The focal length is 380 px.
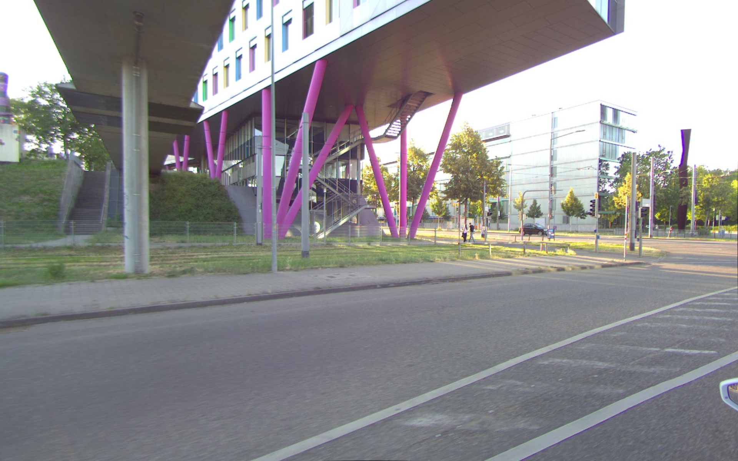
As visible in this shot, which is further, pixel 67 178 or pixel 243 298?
pixel 67 178

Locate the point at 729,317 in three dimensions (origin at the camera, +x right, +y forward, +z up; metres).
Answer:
(6.42, 6.80, -1.46)

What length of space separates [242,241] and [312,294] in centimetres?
1572

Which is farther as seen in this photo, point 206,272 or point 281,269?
point 281,269

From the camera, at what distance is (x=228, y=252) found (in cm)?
1927

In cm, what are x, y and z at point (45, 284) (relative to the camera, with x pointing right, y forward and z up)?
(-757, 877, -113)

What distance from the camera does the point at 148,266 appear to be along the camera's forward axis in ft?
43.2

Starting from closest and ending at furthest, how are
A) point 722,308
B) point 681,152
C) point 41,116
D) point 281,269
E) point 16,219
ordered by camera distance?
point 722,308 → point 281,269 → point 16,219 → point 41,116 → point 681,152

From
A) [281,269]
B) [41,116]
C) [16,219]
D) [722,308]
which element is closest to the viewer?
[722,308]

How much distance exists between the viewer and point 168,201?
32842 mm

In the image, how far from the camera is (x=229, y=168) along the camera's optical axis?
153 ft

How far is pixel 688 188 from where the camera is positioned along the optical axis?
161ft

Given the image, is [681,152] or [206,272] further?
[681,152]

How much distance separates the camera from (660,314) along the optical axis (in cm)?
692

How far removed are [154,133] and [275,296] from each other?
53.3 ft

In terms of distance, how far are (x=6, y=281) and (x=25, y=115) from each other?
44.9 m

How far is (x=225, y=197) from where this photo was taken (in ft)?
119

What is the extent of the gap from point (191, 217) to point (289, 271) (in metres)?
23.3

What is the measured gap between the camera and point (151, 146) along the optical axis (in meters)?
24.1

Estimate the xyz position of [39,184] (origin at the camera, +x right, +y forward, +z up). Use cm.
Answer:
(-2618, 2981, 365)

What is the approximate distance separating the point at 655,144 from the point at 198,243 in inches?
3271

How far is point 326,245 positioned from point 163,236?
37.3 feet

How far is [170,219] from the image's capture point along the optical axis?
102ft
